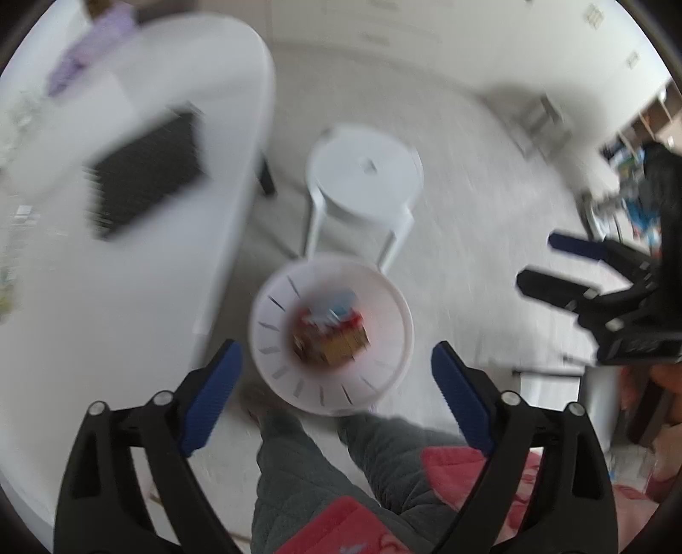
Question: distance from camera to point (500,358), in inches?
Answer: Estimated at 36.8 in.

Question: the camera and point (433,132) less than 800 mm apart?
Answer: No

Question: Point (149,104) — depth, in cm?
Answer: The depth is 21.8 cm.

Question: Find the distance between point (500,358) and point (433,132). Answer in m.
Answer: About 1.183 m.

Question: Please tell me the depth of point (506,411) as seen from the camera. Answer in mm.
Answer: Around 60 mm.

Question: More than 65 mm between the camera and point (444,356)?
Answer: Yes

